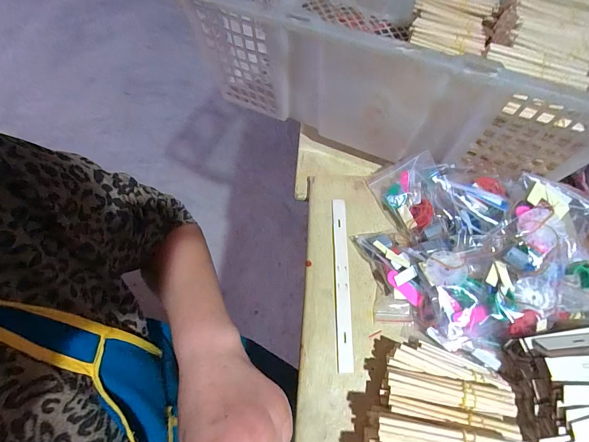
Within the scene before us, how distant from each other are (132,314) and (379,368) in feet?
0.800

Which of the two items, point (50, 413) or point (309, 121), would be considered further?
point (309, 121)

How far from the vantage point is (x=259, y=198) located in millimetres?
1286

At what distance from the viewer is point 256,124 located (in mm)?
1371

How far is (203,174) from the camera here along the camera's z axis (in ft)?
4.368

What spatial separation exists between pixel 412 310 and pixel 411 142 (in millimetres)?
194

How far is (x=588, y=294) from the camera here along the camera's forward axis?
31.5 cm

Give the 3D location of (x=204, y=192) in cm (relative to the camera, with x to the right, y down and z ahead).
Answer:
(-36.3, -11.4, 129.5)

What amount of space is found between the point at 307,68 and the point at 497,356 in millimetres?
347

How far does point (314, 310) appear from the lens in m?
0.349

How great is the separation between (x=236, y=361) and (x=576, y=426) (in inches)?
10.91

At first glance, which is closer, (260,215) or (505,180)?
(505,180)

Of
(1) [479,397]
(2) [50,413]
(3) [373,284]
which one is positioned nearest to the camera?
(2) [50,413]

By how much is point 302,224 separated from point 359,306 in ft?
2.801

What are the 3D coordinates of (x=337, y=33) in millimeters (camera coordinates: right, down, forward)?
(37, -163, 278)

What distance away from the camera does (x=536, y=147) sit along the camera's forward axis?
0.315 m

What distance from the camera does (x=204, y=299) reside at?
0.326 metres

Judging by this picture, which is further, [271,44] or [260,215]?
[260,215]

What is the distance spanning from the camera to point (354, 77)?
1.081 ft

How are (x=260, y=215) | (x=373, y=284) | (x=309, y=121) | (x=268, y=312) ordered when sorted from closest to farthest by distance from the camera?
(x=373, y=284) < (x=309, y=121) < (x=268, y=312) < (x=260, y=215)

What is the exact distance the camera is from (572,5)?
0.408 m

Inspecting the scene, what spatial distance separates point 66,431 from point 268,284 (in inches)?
35.65

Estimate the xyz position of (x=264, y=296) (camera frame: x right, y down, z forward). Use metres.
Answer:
(-0.105, 0.261, 1.110)
